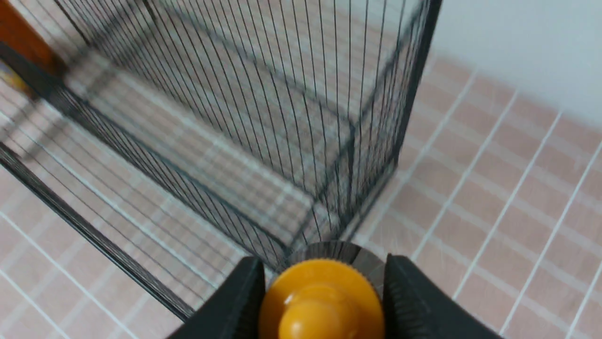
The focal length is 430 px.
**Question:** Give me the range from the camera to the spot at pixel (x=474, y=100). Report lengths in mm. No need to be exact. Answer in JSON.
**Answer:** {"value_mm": 485}

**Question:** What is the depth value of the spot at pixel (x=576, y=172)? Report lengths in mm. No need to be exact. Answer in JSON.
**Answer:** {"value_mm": 441}

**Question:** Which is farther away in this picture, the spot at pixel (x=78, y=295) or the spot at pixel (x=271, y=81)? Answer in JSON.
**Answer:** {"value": "spot at pixel (x=271, y=81)"}

